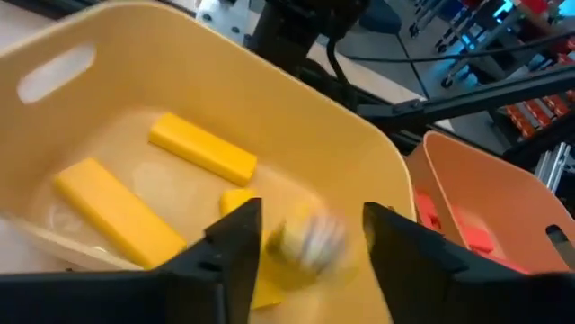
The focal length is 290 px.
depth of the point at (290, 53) ~27.3 centimetres
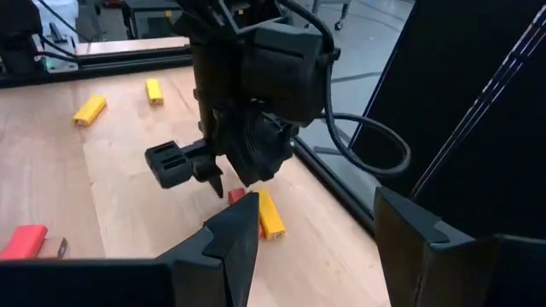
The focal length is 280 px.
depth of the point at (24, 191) ~34.7 centimetres
